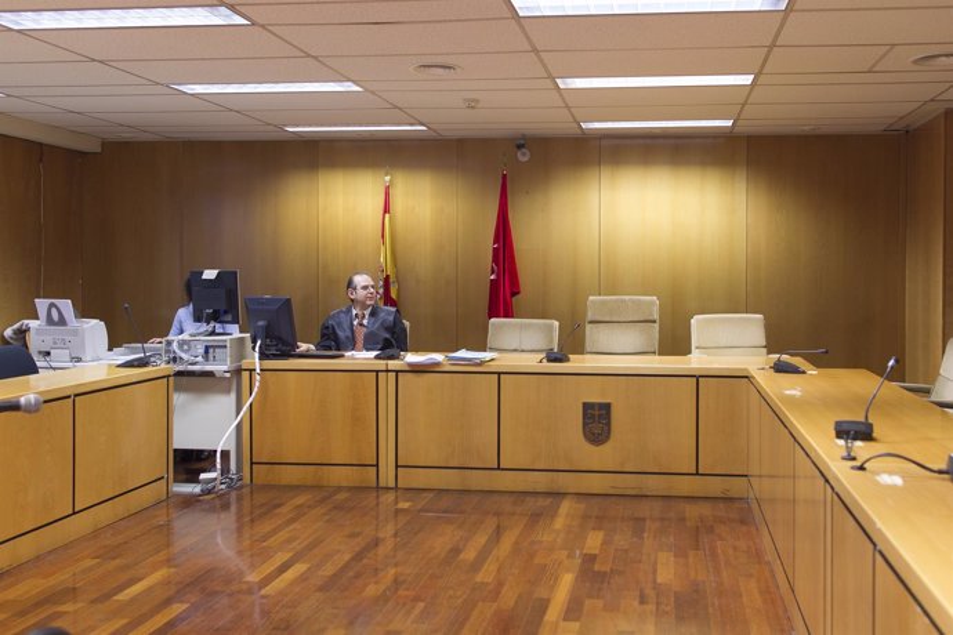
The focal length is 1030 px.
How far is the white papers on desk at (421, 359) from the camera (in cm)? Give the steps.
Edge pixels: (403, 360), (444, 359)
Physical size parallel to the image plane: about 24.8 cm
Size in pixels = sqrt((444 - 403)^2 + (360 - 359)^2) = 41 px
Distance = focal length * physical size / size in pixels = 1030 * 24.8 / 41 = 623.0 cm
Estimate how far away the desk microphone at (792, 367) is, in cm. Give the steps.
Edge pixels: (776, 356), (828, 353)
Physical size parallel to the image plane: about 28.8 cm
Size in pixels = sqrt((828 - 776)^2 + (356 - 353)^2) = 52 px
Distance = focal length * physical size / size in pixels = 1030 * 28.8 / 52 = 570.5 cm
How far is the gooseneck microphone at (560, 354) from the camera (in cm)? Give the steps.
Edge pixels: (541, 361), (581, 323)
Physical size parallel to the image plane: about 33.8 cm
Size in pixels = sqrt((581 - 541)^2 + (361 - 323)^2) = 55 px
Distance = focal length * physical size / size in pixels = 1030 * 33.8 / 55 = 633.0 cm
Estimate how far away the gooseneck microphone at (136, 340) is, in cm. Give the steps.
Edge pixels: (128, 302), (132, 365)
Physical size parallel to the image plane: about 37.0 cm
Size in pixels = sqrt((132 - 128)^2 + (365 - 302)^2) = 63 px
Distance = focal length * physical size / size in pixels = 1030 * 37.0 / 63 = 604.9 cm
